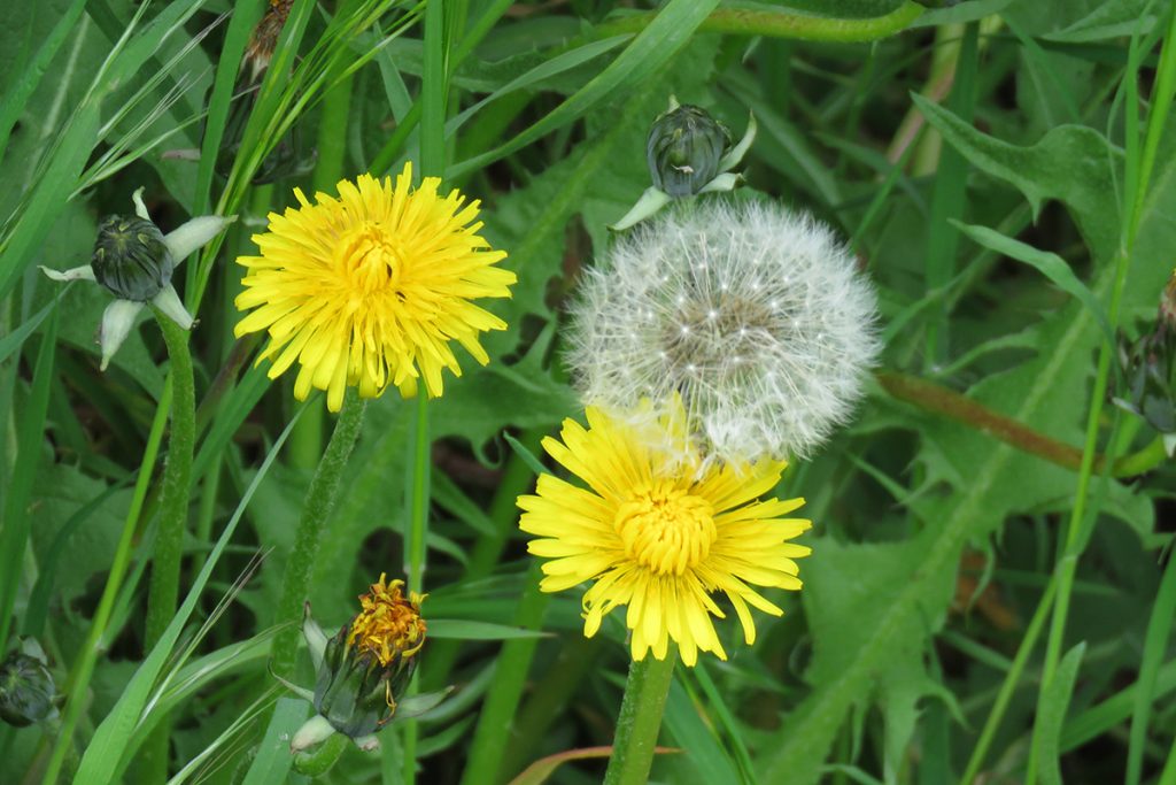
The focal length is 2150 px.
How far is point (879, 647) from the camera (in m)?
0.381
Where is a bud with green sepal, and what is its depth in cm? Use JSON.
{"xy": [363, 671], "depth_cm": 28.8}
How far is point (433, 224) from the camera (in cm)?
29.5
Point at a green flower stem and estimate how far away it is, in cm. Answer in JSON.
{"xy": [312, 531], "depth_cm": 31.1}
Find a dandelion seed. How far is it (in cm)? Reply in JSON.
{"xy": [747, 338], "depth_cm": 30.9}
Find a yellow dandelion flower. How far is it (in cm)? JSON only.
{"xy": [659, 535], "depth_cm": 28.8}
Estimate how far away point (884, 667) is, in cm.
38.2
